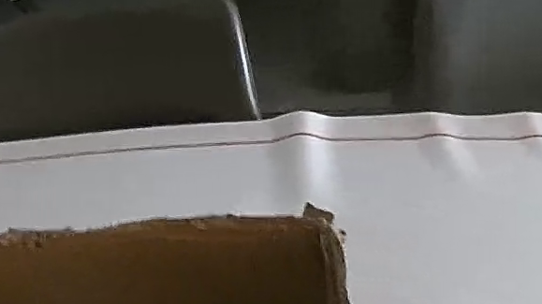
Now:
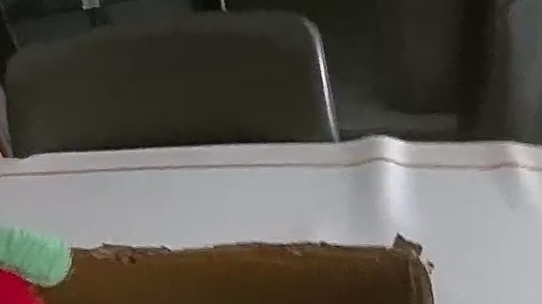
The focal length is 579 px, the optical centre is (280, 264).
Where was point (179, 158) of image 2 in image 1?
[100, 143]
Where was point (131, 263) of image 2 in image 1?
[37, 247]
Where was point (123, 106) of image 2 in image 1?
[43, 93]
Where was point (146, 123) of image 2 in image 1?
[67, 109]
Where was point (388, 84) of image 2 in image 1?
[319, 64]
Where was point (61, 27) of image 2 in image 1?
out of view
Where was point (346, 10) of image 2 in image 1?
out of view
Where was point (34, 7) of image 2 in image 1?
out of view
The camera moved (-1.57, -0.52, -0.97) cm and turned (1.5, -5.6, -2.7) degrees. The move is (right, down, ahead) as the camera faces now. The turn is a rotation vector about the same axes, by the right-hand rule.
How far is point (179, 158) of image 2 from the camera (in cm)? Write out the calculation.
Same point in image 1: (100, 143)
Lens distortion: too large to triangulate
Estimated depth: about 56.8 cm
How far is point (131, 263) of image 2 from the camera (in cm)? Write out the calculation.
Same point in image 1: (37, 247)
Lens distortion: too large to triangulate
Estimated depth: about 27.5 cm
